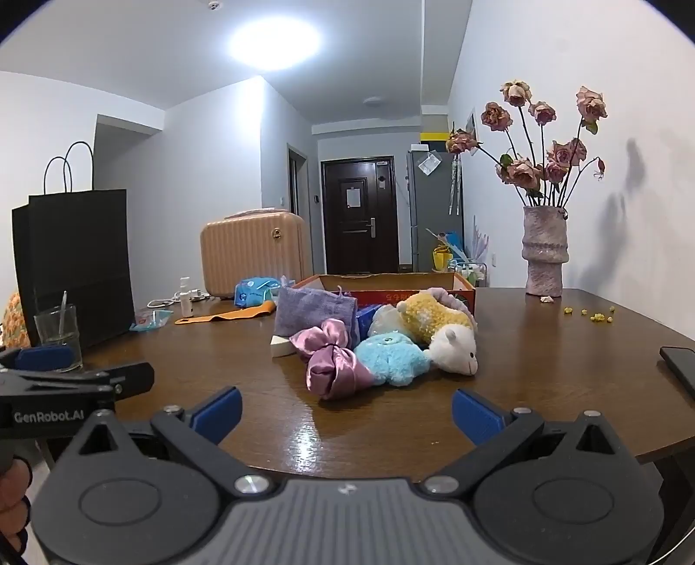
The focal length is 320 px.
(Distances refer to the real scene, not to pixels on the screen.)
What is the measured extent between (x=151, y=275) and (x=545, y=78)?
159.89 inches

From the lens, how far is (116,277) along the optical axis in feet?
1.864

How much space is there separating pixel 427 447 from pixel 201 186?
355.9cm

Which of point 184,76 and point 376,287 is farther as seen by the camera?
point 184,76

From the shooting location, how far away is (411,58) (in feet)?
8.136

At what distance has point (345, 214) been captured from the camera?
5028 mm

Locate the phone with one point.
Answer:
(679, 367)

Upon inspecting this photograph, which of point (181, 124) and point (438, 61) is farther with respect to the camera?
point (181, 124)

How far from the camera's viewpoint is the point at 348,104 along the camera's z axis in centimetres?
377.0

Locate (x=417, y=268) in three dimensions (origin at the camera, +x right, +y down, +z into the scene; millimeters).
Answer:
(729, -481, 3355)

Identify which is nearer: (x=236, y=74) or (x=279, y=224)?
(x=279, y=224)

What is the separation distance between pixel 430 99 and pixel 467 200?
1544mm

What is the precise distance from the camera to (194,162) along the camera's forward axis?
2971 millimetres

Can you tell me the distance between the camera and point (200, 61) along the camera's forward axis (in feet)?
6.963

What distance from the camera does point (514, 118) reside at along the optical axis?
49.41 inches

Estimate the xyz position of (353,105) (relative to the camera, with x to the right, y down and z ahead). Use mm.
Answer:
(69, -2884, 3809)

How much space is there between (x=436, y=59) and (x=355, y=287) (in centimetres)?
282.6

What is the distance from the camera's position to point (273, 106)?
10.112ft
